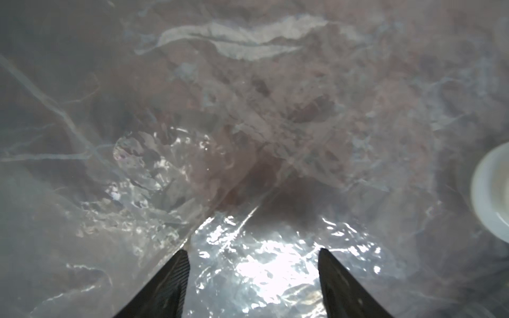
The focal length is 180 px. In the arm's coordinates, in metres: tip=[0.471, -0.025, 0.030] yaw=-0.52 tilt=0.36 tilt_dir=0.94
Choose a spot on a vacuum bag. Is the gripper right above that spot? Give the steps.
Vacuum bag: at (275, 264)
Spot straight below the gripper: (253, 244)
Gap right in the image ≈ 0.013 m
Gap up in the image ≈ -0.012 m
Image right, in the arm's axes = (cos(yaw), sin(yaw)) = (cos(-0.52), sin(-0.52)) = (0.868, -0.497)
Image up, in the arm's axes = (-sin(yaw), cos(yaw)) = (0.497, 0.868)
Move = gap right × image right + gap up × image up = 0.013 × (0.868, -0.497) + (-0.012) × (0.497, 0.868) = (0.005, -0.017) m
Target = tip + move = (0.471, -0.025) + (0.005, -0.017) = (0.476, -0.042) m
Distance to move = √(0.005² + (-0.017)²) = 0.018 m
Lined up (within 0.02 m)? 0.018 < 0.02, so yes
